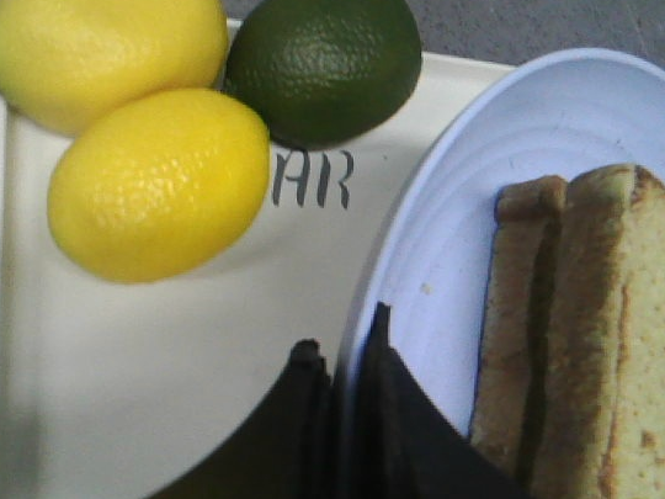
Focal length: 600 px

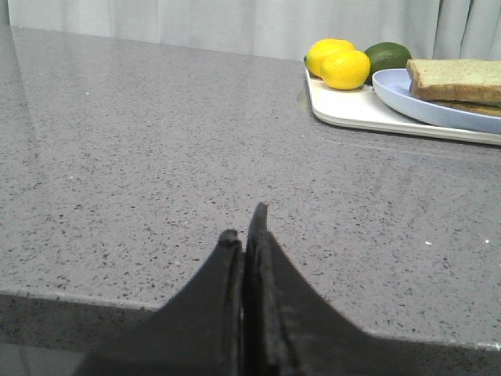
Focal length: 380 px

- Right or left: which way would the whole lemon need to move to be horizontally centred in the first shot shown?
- Right
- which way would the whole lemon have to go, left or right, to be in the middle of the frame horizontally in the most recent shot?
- Left
